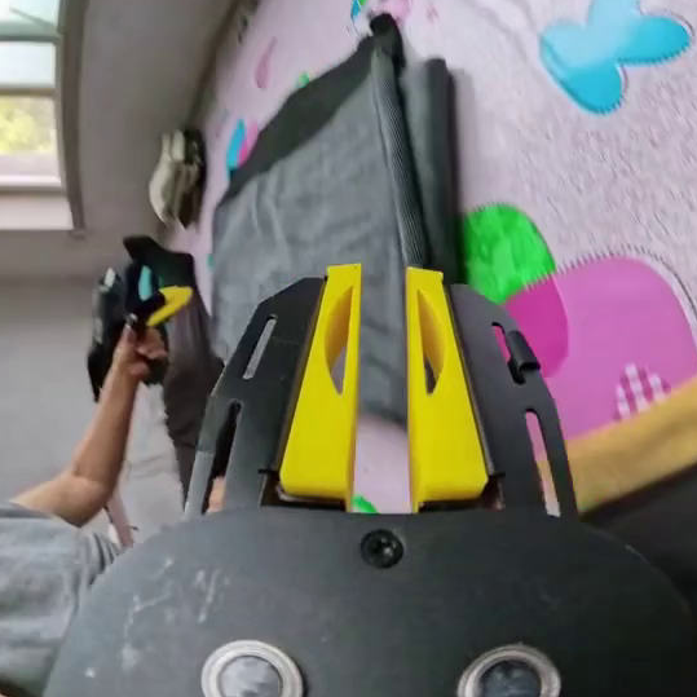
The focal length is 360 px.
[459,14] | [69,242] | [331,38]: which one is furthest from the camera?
[69,242]

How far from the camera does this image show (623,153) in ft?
0.488

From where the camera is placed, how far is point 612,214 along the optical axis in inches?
6.51

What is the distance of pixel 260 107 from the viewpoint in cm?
55.6

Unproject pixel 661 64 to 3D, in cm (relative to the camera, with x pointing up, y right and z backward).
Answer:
(14.9, 17.7, -11.0)

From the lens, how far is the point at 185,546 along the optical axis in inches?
2.03

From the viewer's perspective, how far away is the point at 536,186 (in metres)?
0.201

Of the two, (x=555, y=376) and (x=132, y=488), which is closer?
(x=555, y=376)

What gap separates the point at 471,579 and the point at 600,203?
21.4cm

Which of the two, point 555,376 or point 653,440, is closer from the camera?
point 653,440

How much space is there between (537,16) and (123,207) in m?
1.794

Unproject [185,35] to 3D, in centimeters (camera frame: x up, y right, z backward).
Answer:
(85.3, -50.6, -72.8)

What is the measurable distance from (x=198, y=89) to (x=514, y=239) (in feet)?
3.951

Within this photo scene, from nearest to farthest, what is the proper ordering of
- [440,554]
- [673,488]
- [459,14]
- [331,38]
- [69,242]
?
[440,554] < [673,488] < [459,14] < [331,38] < [69,242]

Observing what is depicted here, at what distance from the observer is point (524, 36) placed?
172 mm

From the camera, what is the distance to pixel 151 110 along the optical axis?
0.966 metres

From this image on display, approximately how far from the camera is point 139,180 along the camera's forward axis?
4.247 feet

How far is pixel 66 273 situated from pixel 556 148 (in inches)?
101.49

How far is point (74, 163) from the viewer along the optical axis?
1.093 meters

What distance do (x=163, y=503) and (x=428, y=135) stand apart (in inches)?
77.44

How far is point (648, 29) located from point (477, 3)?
14.8cm

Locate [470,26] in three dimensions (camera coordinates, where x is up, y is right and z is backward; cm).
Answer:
(25.3, 9.5, -20.3)

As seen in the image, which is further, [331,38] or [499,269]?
[331,38]
